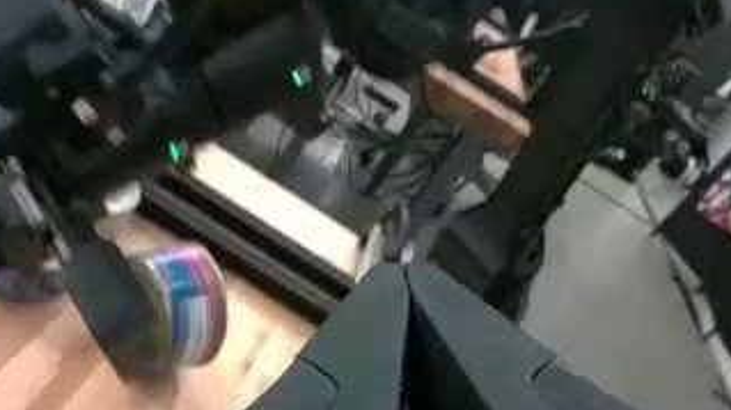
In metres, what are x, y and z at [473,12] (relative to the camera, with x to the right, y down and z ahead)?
(0.050, -0.090, 0.344)

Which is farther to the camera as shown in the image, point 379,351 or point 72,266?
point 72,266

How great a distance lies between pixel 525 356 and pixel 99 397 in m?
0.449

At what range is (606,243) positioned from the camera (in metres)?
3.920

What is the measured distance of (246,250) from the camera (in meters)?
0.661

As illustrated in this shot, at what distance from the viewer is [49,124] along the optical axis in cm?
25.8

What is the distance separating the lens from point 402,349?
7.8 centimetres

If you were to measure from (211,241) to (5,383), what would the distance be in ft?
0.774

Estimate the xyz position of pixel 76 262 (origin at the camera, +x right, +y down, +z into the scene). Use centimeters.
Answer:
(-9.6, 1.9, 24.4)

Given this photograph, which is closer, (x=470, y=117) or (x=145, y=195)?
(x=145, y=195)

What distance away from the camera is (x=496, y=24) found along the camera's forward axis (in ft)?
1.234

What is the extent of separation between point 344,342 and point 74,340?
46.6cm

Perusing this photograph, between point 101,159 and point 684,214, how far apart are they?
4406mm

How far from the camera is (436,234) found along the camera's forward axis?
63.8 cm

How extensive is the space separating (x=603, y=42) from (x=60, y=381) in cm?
41.6

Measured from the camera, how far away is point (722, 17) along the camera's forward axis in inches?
18.61

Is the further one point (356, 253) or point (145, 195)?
point (356, 253)

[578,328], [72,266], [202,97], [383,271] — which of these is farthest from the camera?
[578,328]

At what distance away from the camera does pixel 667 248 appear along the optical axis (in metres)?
4.272

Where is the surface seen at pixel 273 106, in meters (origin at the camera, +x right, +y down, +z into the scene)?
(-0.038, -0.041, 0.306)

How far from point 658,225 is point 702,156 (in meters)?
3.110

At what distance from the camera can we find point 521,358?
0.245 ft

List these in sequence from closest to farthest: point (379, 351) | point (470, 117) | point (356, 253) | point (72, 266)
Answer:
point (379, 351)
point (72, 266)
point (356, 253)
point (470, 117)
